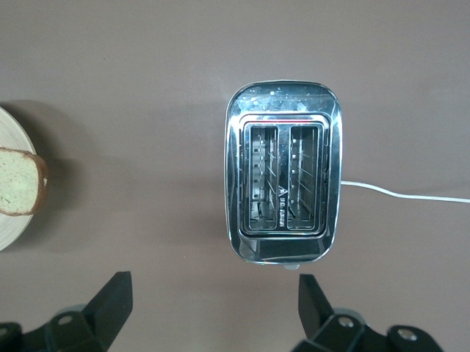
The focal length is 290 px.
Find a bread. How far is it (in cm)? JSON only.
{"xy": [23, 170], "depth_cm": 53.2}
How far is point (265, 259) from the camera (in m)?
0.394
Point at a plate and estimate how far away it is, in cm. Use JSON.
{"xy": [13, 137], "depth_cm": 54.0}
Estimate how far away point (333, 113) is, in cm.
36.0
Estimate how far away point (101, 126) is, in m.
0.552
